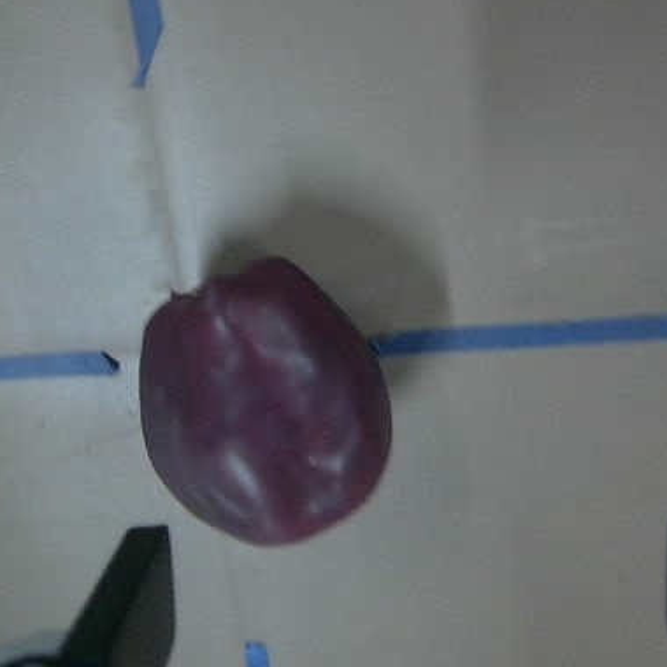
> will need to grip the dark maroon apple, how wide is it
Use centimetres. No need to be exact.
roughly 8 cm
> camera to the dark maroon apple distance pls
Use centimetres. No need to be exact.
Looks like 25 cm.
